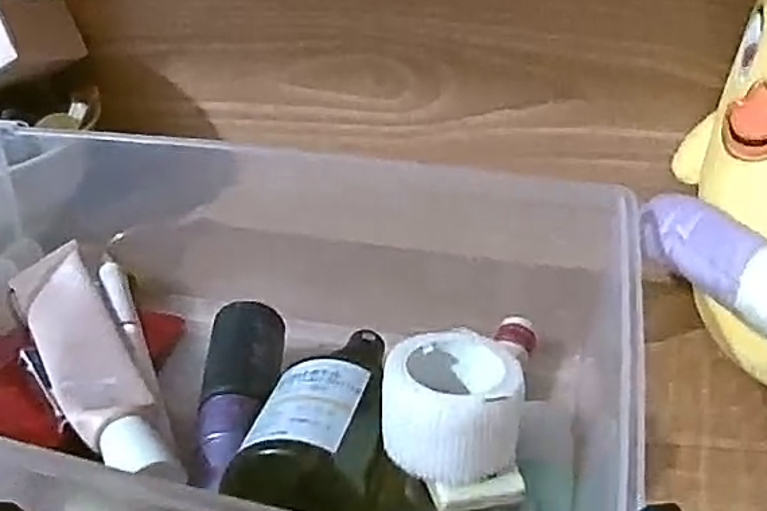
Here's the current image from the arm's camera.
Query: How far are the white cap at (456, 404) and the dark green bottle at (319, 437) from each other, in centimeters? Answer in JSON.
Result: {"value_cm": 3.8}
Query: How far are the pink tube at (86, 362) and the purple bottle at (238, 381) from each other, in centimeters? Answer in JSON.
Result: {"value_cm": 5.5}
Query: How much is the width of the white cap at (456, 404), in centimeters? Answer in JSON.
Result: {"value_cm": 3.7}
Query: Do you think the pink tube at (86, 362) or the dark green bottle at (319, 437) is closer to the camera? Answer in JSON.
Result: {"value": "dark green bottle"}
